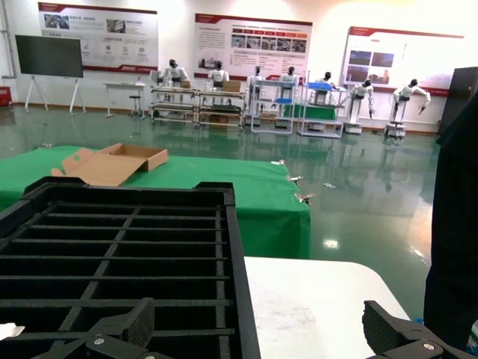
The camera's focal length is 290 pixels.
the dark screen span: 4.7ft
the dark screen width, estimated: 2.7ft
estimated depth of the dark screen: 22.1ft
